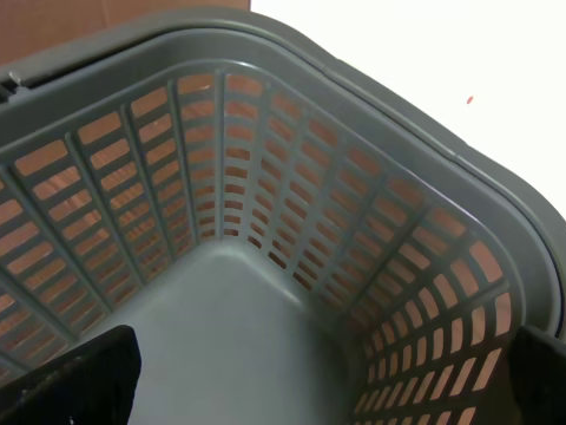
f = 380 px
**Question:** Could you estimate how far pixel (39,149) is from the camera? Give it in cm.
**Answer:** 19.9 cm.

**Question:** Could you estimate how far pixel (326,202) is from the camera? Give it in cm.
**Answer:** 27.3 cm.

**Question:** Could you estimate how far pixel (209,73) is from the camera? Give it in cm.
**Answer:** 23.8 cm.

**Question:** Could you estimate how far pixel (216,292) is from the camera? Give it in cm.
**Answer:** 38.8 cm.

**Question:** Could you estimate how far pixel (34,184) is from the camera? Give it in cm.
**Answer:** 21.2 cm.

